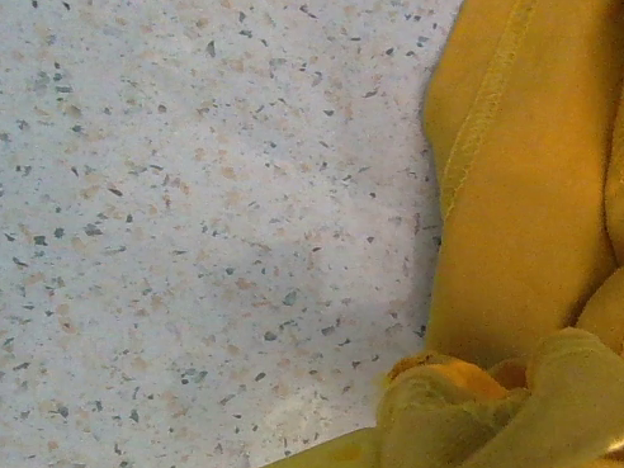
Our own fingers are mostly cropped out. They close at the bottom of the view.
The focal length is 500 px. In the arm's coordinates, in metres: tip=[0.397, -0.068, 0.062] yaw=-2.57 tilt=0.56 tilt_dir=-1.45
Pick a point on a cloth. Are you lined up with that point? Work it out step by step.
Cloth: at (595, 102)
Going straight down, the gripper lands at: (347, 400)
Error right in the picture ≈ 0.078 m
Error up in the picture ≈ 0.091 m
Picture right, in the arm's axes = (cos(yaw), sin(yaw)) = (cos(-2.57), sin(-2.57)) = (-0.841, -0.541)
Picture up, in the arm's axes = (-sin(yaw), cos(yaw)) = (0.541, -0.841)
Move = error right × picture right + error up × picture up = 0.078 × (-0.841, -0.541) + 0.091 × (0.541, -0.841) = (-0.016, -0.119) m
New position = tip + move = (0.397, -0.068) + (-0.016, -0.119) = (0.381, -0.187) m
Length of the move = √((-0.016)² + (-0.119)²) = 0.120 m
Lined up (within 0.02 m)? 0.120 ≥ 0.02, so no
